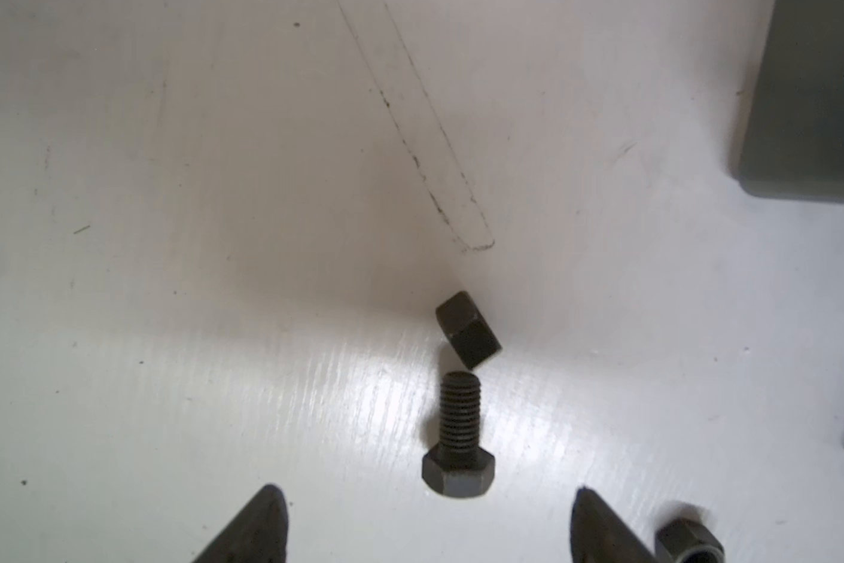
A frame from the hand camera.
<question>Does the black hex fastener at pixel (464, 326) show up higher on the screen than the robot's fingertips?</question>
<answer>Yes.</answer>
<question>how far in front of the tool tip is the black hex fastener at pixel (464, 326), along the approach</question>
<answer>The black hex fastener at pixel (464, 326): 1.4 in.</answer>
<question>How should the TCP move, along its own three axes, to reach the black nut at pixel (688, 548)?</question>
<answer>Move the gripper 3.7 in to the right, 2.3 in down and 1.1 in forward.</answer>
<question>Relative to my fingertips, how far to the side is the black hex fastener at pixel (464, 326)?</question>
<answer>It's 0.4 in to the right.</answer>
